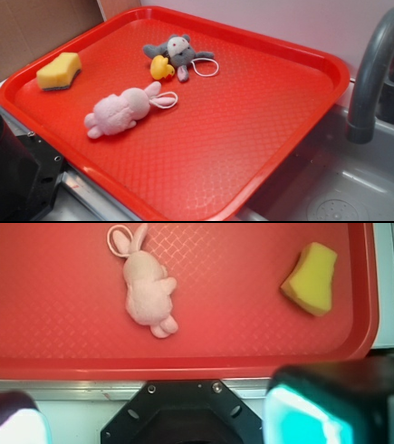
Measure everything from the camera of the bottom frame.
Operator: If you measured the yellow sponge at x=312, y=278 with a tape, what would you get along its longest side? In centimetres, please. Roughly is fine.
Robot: 6
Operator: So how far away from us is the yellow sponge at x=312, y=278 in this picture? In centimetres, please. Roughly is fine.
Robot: 27
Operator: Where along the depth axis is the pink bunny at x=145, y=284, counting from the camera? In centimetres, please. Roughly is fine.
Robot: 25
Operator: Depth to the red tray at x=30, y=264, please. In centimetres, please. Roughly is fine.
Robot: 28
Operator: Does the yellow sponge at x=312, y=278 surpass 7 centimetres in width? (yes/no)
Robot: No
